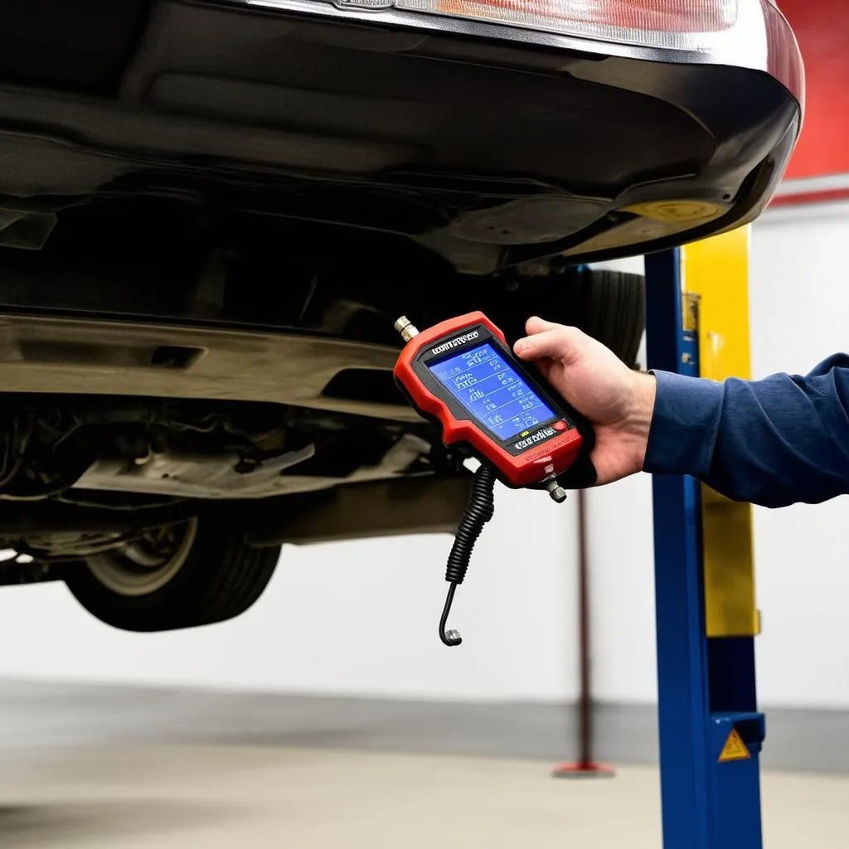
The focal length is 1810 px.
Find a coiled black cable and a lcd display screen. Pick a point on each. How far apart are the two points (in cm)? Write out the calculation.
Coiled black cable: at (468, 541), depth ≈ 154.7 cm
Lcd display screen: at (492, 391), depth ≈ 153.8 cm
Offset in the image plane ≈ 13.0 cm
Depth offset = 154.7 - 153.8 = 0.9 cm
Total distance = sqrt(offset in the image plane^2 + depth offset^2) = sqrt(13.0^2 + 0.9^2) = 13.0 cm
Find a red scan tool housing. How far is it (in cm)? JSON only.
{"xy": [473, 430], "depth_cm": 149.8}
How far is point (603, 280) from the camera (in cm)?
223.2
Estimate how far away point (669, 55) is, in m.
1.669
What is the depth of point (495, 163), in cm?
178.2
